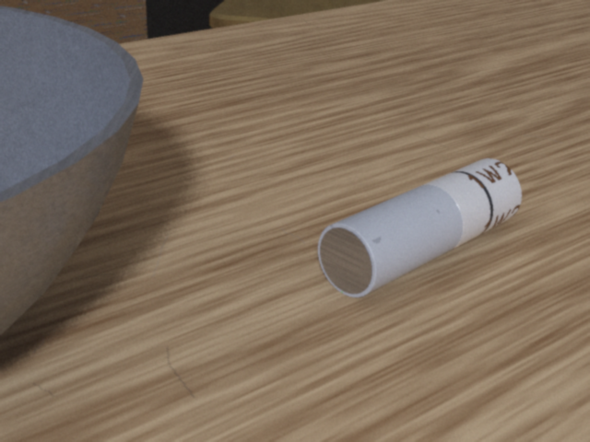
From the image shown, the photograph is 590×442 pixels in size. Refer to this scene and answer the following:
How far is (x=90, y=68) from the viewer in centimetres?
23.4

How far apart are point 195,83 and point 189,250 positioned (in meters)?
0.165

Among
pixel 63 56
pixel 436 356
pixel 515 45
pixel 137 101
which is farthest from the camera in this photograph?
pixel 515 45

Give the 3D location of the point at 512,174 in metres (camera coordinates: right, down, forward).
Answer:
(0.067, -0.014, 0.276)

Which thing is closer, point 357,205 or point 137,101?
point 137,101

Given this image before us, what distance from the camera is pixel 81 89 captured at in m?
0.237

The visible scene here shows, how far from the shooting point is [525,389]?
208 millimetres

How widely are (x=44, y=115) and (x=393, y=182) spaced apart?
0.124 m

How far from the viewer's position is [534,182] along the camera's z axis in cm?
31.8

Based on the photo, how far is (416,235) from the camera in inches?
9.59

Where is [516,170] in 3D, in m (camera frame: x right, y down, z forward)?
(0.081, -0.018, 0.327)

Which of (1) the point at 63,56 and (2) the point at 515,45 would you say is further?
(2) the point at 515,45

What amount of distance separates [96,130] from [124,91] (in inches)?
0.93

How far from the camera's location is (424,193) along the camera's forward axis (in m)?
0.255

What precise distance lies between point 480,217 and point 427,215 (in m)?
0.023

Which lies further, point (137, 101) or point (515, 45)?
point (515, 45)

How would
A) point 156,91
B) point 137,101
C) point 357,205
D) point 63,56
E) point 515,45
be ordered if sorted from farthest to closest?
point 515,45 → point 156,91 → point 357,205 → point 63,56 → point 137,101

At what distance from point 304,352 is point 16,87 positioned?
114 millimetres

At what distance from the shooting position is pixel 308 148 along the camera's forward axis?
342mm

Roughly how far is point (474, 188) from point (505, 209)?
0.050 ft

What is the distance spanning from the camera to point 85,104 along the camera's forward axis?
0.768 ft

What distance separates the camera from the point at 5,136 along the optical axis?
256mm

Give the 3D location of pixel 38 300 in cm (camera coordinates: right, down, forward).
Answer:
(-6.8, 2.1, 23.8)
